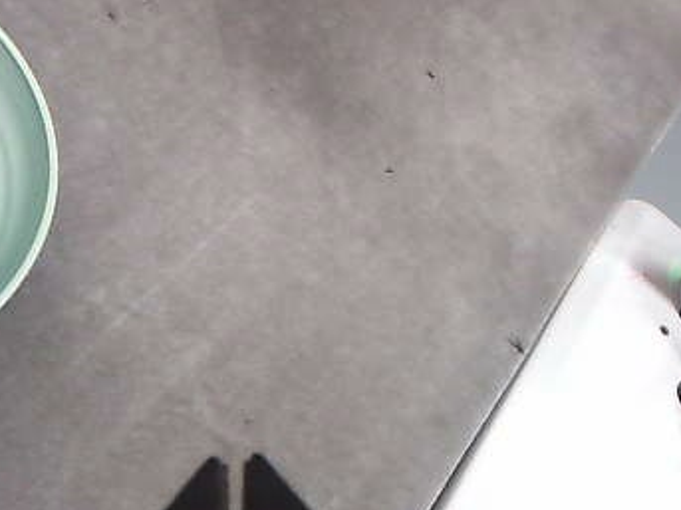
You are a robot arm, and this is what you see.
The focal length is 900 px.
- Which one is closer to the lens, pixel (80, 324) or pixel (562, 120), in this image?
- Pixel (80, 324)
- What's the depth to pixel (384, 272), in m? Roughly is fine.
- About 0.43 m
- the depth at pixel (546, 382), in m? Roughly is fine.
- About 0.44 m
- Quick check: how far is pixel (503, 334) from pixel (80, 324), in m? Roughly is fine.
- About 0.21 m
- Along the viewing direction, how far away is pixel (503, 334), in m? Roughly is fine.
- About 0.45 m
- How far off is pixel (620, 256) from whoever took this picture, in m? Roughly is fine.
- About 0.51 m
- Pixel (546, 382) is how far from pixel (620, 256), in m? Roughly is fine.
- About 0.11 m
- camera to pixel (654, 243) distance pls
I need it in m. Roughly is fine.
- About 0.53 m
